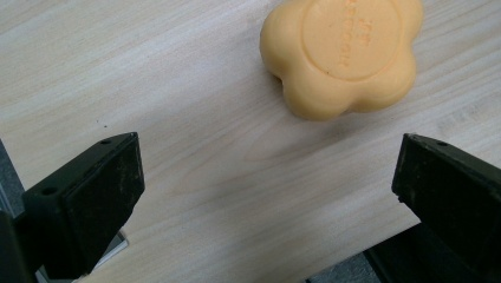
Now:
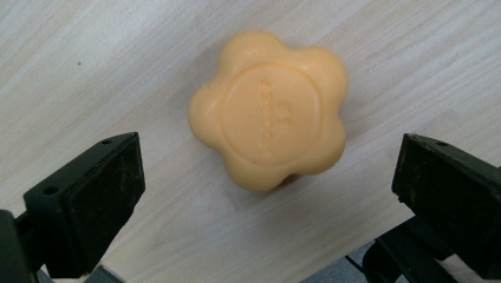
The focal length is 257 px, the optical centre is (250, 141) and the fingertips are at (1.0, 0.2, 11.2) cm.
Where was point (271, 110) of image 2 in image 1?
[352, 24]
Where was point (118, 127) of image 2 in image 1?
[169, 58]
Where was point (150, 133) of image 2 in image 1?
[201, 69]
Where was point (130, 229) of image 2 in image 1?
[151, 169]
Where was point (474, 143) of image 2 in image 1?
out of view
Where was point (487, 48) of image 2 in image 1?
out of view
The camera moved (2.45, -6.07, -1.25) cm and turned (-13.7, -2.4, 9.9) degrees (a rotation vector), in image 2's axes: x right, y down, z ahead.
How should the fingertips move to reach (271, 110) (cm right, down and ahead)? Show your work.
In image 1: (352, 24)
Lens distortion: small
Corrected for the turn = (352, 24) rotated by (13.7, 2.4, -9.9) degrees = (351, -85)
Disparity in y = -85 − 110 = -195 px
Pixels from centre = -85 − 141 = -226 px
Depth = (focal length × move down − pixels from centre × move ahead) / disparity = (257 × (-6.07) − (-226) × (-1.25)) / (-195) = (-1559.99 − 282.5) / (-195) = -1842.49 / (-195) = 9.4 cm
Right of the camera = (x − centre x) × depth / focal length = (271 − 250) × 9.4 / 257 = 0.8 cm
Down from the camera = (y − centre y) × depth / focal length = (110 − 141) × 9.4 / 257 = -1.1 cm
Offset = (right, down, depth) − fingertips = (0.8, -1.1, 9.4) − (1.0, 0.2, 11.2) = (-0.2, -1.3, -1.8) cm
Between the fingers? maybe
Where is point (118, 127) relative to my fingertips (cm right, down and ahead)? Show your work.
In image 1: (169, 58)
Lens distortion: small
Corrected for the turn = (169, 58) rotated by (13.7, 2.4, -9.9) degrees = (153, 2)
Disparity in y = 2 − 127 = -125 px
Pixels from centre = 2 − 141 = -139 px
Depth = (focal length × move down − pixels from centre × move ahead) / disparity = (257 × (-6.07) − (-139) × (-1.25)) / (-125) = (-1559.99 − 173.75) / (-125) = -1733.74 / (-125) = 13.9 cm
Right of the camera = (x − centre x) × depth / focal length = (118 − 250) × 13.9 / 257 = -7.1 cm
Down from the camera = (y − centre y) × depth / focal length = (127 − 141) × 13.9 / 257 = -0.8 cm
Offset = (right, down, depth) − fingertips = (-7.1, -0.8, 13.9) − (1.0, 0.2, 11.2) = (-8.1, -1.0, 2.7) cm
Between the fingers? no
